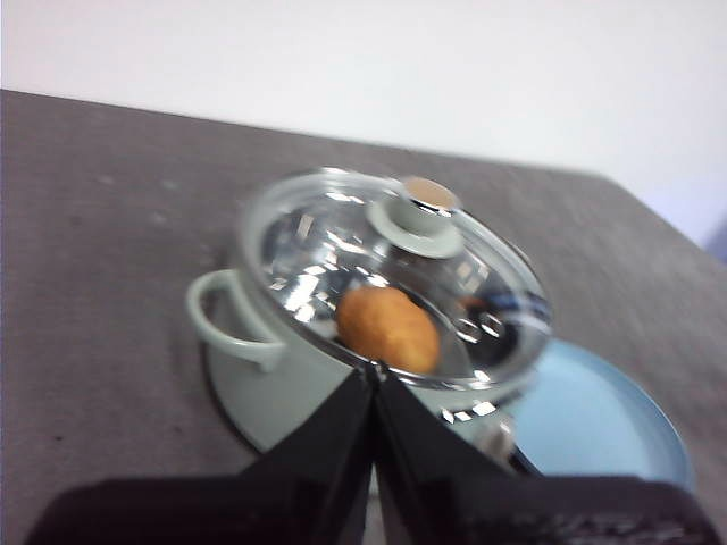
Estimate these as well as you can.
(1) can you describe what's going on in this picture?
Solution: a pot with a see-through lid sits on a dark surface, and a lumpy orange-brown thing is visible through the lid. a round plate is next to the pot, and the dark jaws of a gripper are in the foreground.
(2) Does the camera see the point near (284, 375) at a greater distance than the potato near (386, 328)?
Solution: No
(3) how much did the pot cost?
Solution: can't tell from the photo
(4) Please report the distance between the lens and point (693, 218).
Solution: 1.496 meters
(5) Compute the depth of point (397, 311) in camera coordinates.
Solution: 0.380 meters
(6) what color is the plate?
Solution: light blue
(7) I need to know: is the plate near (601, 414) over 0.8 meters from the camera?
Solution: No
